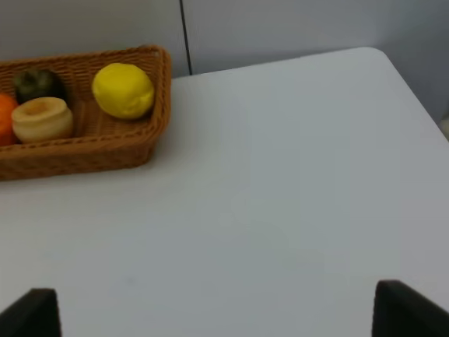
Q: What lateral offset separates the tan basket seen at (x=53, y=156) from the gripper's fingertips? [inches]
A: From here, 6.4 inches to the left.
Q: If the hand keeps moving straight where it points, how far until the fingertips are level with the tan basket seen at (x=53, y=156)? [inches]
A: Still 15.5 inches.
